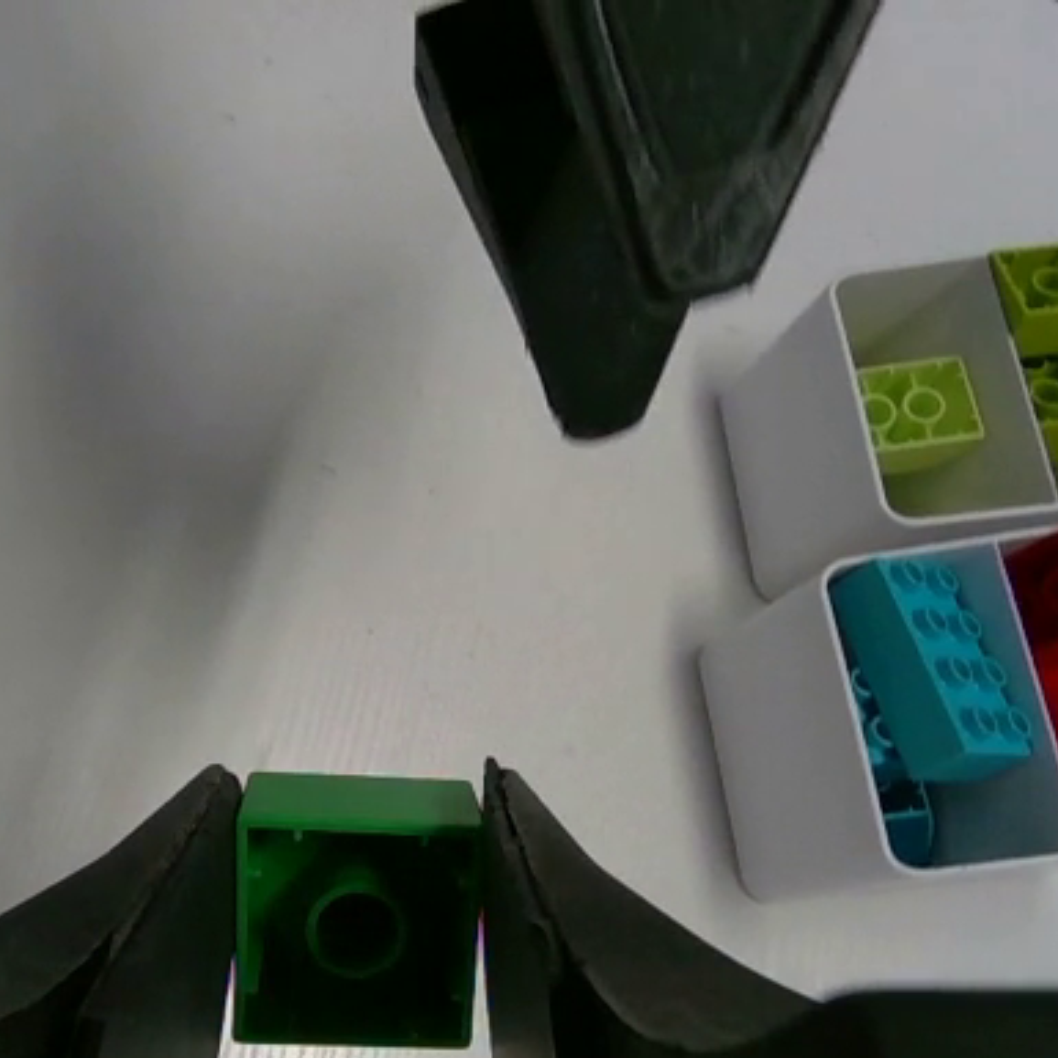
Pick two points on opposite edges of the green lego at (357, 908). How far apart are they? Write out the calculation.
True span ≈ 3.5 cm
Edge pixels: (354, 1042), (360, 778)
Span in the image = √((360 - 354)² + (1042 - 778)²) = 264 px
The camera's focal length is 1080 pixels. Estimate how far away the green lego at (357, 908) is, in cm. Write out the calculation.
Distance from the camera = focal length · true span / span in the image = 1080 · 3.5 / 264 = 14.3 cm
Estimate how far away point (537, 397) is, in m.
0.394
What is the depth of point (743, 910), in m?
0.355
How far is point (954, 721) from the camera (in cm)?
29.1
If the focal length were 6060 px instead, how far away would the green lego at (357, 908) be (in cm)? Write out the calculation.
Distance from the camera = focal length · true span / span in the image = 6060 · 3.5 / 264 = 80.3 cm
